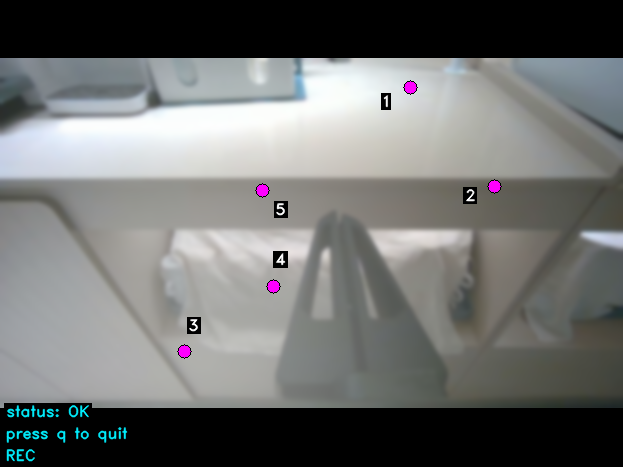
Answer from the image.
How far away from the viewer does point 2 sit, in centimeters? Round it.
Roughly 44 centimeters
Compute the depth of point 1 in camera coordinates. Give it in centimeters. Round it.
Roughly 70 centimeters
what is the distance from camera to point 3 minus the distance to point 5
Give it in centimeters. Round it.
Roughly 38 centimeters
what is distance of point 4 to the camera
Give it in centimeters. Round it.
Roughly 78 centimeters
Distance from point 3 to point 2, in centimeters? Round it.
Roughly 81 centimeters
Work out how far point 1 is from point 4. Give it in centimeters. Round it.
Roughly 56 centimeters
